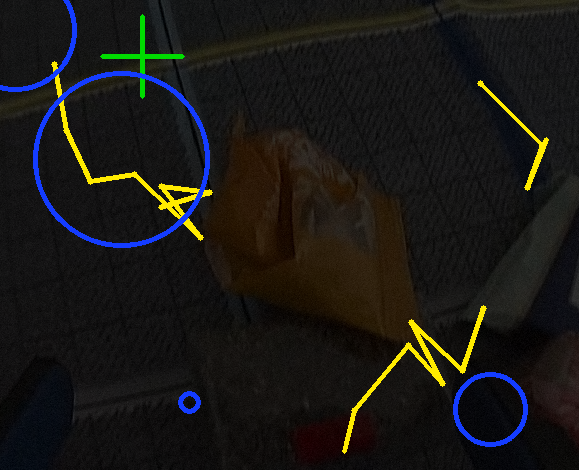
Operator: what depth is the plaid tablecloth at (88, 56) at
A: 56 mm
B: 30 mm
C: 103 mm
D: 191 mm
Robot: D
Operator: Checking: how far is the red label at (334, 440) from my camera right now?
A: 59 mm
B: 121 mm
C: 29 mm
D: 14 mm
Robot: B
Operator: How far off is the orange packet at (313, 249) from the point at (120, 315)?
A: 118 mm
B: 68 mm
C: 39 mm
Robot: B
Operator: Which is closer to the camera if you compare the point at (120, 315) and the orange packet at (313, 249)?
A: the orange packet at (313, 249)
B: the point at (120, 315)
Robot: A
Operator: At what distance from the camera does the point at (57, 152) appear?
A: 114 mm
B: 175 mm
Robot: B
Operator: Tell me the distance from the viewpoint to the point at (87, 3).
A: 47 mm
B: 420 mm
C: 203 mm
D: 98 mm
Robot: C
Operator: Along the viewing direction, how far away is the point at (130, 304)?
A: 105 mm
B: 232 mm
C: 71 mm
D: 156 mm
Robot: D
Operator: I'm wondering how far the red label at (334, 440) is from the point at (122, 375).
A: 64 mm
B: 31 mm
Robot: A
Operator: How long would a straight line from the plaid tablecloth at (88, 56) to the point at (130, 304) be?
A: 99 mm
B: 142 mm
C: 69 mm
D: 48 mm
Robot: A
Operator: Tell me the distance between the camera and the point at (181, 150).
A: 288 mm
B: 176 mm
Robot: B
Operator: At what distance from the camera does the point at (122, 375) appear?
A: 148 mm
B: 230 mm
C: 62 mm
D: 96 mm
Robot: A
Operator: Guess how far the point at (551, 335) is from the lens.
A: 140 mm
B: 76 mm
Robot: A
